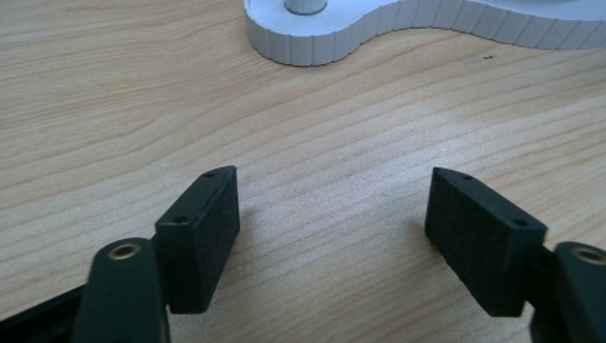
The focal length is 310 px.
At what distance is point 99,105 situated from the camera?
5.26 inches

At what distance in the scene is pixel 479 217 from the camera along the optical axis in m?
0.071

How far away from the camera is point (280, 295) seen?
0.095m

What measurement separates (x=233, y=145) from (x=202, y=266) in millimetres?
65

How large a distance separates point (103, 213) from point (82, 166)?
24 mm

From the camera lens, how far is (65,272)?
0.099m

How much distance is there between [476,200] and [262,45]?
0.113 meters

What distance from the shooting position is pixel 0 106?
133 millimetres

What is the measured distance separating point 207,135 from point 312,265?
0.218 feet

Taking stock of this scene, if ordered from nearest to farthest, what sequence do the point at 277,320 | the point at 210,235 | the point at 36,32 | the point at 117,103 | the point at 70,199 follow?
the point at 210,235 → the point at 277,320 → the point at 70,199 → the point at 117,103 → the point at 36,32

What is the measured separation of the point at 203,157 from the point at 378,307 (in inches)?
3.20

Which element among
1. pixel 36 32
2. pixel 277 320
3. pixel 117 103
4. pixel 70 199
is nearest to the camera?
pixel 277 320

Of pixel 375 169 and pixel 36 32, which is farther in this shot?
pixel 36 32

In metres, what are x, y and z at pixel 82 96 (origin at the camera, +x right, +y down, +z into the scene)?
(-0.098, -0.033, 0.136)

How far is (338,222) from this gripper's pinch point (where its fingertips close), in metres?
0.012

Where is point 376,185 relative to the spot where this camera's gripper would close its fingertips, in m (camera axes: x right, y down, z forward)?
(0.017, -0.003, 0.000)

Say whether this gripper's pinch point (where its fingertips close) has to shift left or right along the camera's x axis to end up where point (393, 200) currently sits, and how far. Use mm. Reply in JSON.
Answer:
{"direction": "right", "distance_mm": 23}

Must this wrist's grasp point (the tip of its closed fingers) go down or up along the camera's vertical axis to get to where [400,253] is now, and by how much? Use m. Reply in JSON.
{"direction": "down", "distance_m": 0.019}

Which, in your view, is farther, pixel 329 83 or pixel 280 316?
pixel 329 83

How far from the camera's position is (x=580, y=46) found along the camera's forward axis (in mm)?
149

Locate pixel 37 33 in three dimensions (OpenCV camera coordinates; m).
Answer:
(-0.135, -0.071, 0.157)

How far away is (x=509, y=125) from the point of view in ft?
0.419

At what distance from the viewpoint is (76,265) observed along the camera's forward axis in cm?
10.0

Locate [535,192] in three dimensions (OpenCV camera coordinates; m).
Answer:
(0.085, 0.007, 0.112)

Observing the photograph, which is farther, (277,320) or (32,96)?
(32,96)

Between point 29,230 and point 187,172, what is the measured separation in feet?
0.182

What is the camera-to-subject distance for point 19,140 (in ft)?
0.407
